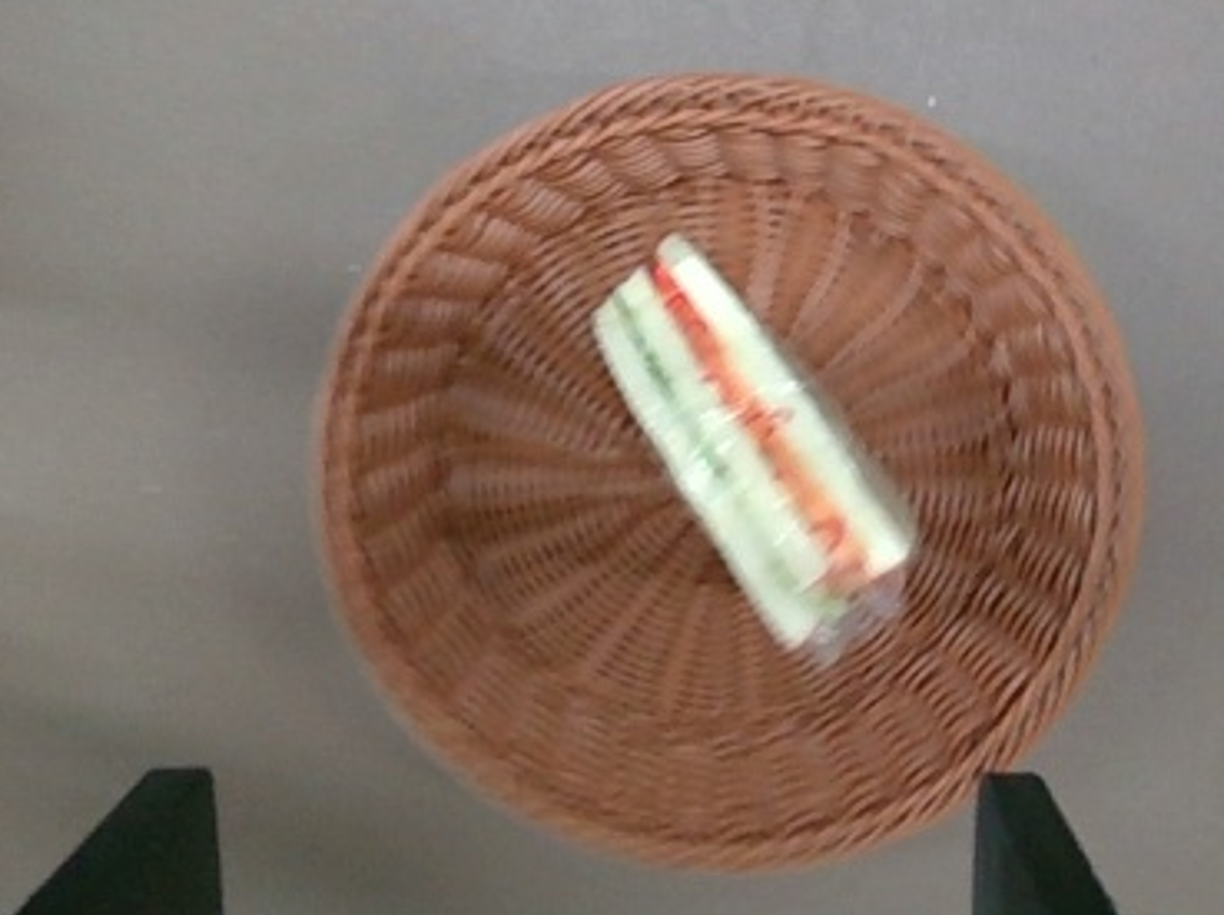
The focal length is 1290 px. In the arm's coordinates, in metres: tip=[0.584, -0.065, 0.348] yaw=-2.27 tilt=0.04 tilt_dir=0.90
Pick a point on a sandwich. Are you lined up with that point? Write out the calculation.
Sandwich: pixel (757, 435)
Where the gripper would land: (691, 401)
Gap right in the picture ~ 0.021 m
Gap up in the picture ~ -0.008 m
Picture right, in the arm's axes = (cos(yaw), sin(yaw)) = (cos(-2.27), sin(-2.27)) = (-0.644, -0.765)
Picture up, in the arm's axes = (-sin(yaw), cos(yaw)) = (0.765, -0.644)
Move = gap right * picture right + gap up * picture up = 0.021 * (-0.644, -0.765) + (-0.008) * (0.765, -0.644) = (-0.020, -0.011) m
Goal = tip + move = (0.584, -0.065) + (-0.020, -0.011) = (0.564, -0.076) m
Length of the move = sqrt((-0.020)**2 + (-0.011)**2) = 0.023 m
Lined up (within 0.02 m)? 0.023 >= 0.02, so no
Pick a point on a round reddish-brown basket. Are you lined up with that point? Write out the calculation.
Round reddish-brown basket: pixel (429, 565)
Where the gripper would land: (691, 401)
Gap right in the picture ~ -0.104 m
Gap up in the picture ~ -0.075 m
Picture right, in the arm's axes = (cos(yaw), sin(yaw)) = (cos(-2.27), sin(-2.27)) = (-0.644, -0.765)
Picture up, in the arm's axes = (-sin(yaw), cos(yaw)) = (0.765, -0.644)
Move = gap right * picture right + gap up * picture up = -0.104 * (-0.644, -0.765) + (-0.075) * (0.765, -0.644) = (0.010, 0.128) m
Goal = tip + move = (0.584, -0.065) + (0.010, 0.128) = (0.594, 0.063) m
Length of the move = sqrt(0.010**2 + 0.128**2) = 0.128 m
Lined up (within 0.02 m)? 0.128 >= 0.02, so no
